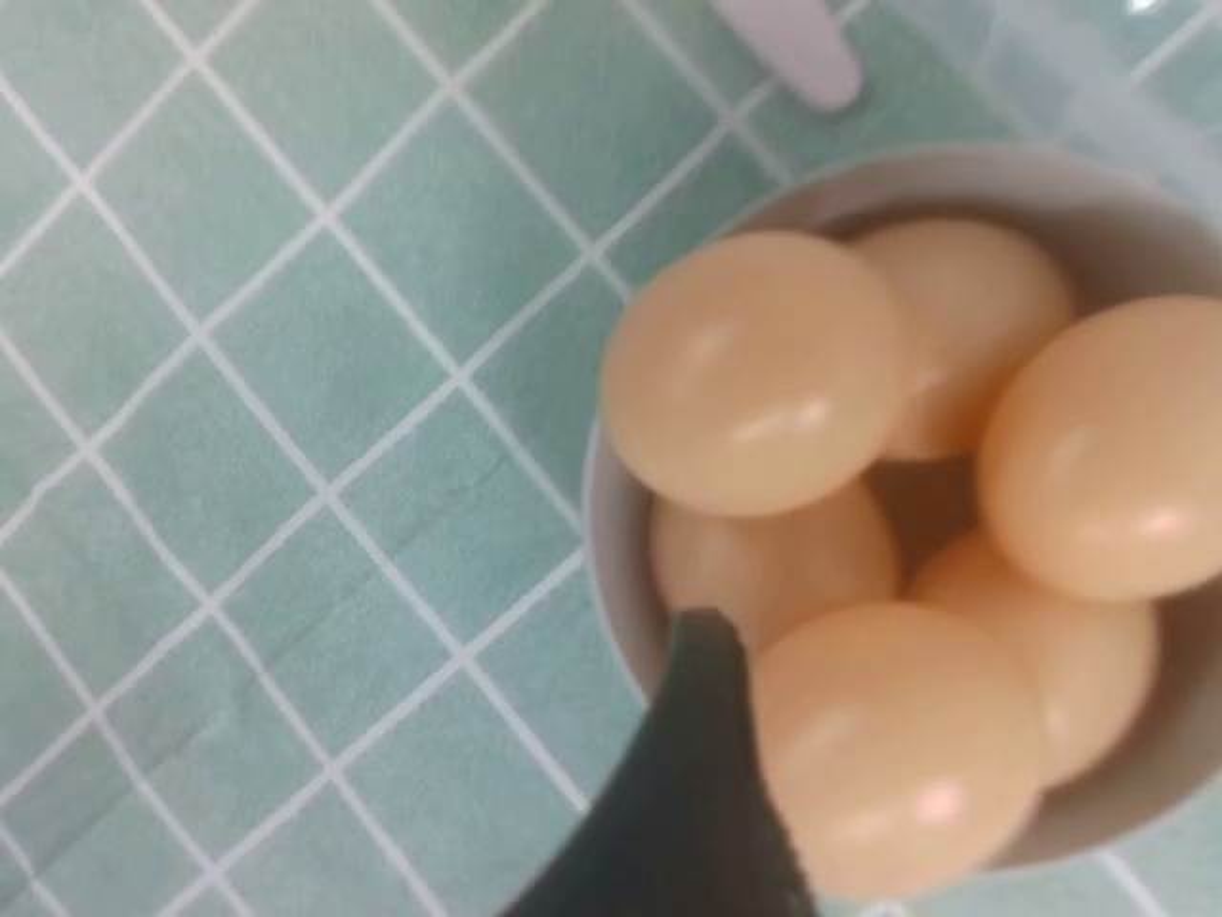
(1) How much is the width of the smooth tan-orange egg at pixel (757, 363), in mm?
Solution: 47
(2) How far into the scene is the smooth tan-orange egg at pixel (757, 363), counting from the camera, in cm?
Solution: 16.8
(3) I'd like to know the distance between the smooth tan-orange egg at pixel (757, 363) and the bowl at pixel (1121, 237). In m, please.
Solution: 0.069
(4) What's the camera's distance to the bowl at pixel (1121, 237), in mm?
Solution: 189
